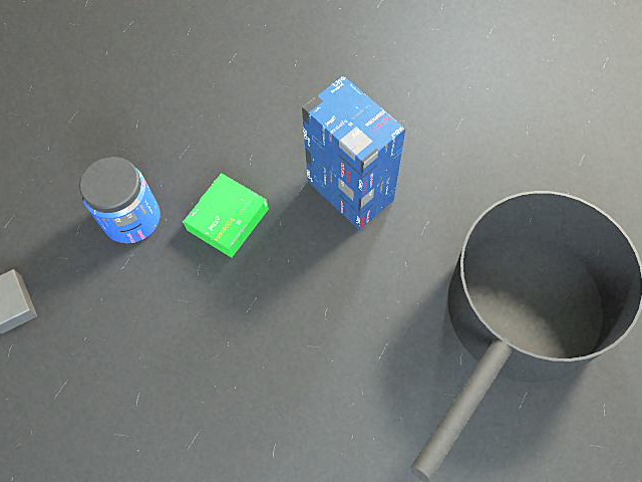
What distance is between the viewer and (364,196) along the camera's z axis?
0.810 meters

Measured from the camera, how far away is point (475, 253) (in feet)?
2.851

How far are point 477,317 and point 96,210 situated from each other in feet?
1.500

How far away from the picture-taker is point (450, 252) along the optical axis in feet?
2.870

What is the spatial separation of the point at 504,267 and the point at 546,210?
0.307ft

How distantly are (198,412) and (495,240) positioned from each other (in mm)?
428

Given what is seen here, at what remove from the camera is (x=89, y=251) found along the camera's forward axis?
887 mm

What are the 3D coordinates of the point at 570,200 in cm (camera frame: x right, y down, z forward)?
(28.8, -4.7, 78.0)

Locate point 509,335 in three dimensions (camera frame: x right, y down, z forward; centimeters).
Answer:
(23.0, 11.6, 82.4)

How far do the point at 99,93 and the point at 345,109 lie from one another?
420mm

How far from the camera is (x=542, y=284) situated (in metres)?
0.850

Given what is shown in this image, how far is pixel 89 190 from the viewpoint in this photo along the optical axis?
80.8cm

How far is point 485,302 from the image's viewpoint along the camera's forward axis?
842mm

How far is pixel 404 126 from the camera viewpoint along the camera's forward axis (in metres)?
0.955

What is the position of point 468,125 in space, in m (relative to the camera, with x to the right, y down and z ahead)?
(0.209, -0.163, 0.953)

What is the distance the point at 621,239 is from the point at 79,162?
2.310 feet

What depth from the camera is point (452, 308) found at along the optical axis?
2.665ft

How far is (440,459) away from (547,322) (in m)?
0.272
